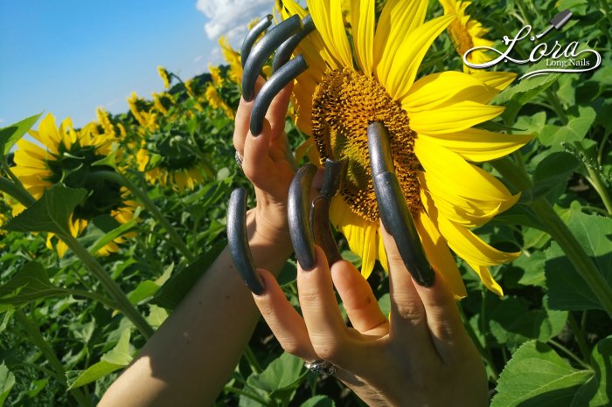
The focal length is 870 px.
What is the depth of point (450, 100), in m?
0.595
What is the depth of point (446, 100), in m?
0.596
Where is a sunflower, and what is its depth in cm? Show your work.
Pixel: (72, 173)
Edges: (37, 131), (122, 239)
Size in the image = √((122 − 37)² + (239 − 131)²) = 137 px
Physical size ≈ 19.8 cm
Depth = focal length × physical size / size in the image = 870 × 19.8 / 137 = 125.7 cm
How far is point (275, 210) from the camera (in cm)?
79.7
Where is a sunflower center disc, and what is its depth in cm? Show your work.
Pixel: (349, 136)
Edges: (333, 72), (413, 213)
Size in the image = √((413 − 333)² + (213 − 72)²) = 162 px
Physical size ≈ 12.3 cm
Depth = focal length × physical size / size in the image = 870 × 12.3 / 162 = 66.1 cm
